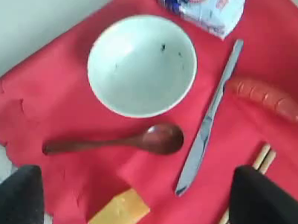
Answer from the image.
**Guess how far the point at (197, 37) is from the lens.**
Approx. 481 mm.

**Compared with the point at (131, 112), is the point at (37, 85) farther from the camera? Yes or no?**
Yes.

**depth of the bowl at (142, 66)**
Approx. 477 mm.

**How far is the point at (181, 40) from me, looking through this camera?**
Approx. 438 mm.

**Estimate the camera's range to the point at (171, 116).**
Approx. 459 mm.

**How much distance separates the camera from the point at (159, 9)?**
Approx. 493 mm.

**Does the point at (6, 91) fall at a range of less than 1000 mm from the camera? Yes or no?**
Yes.

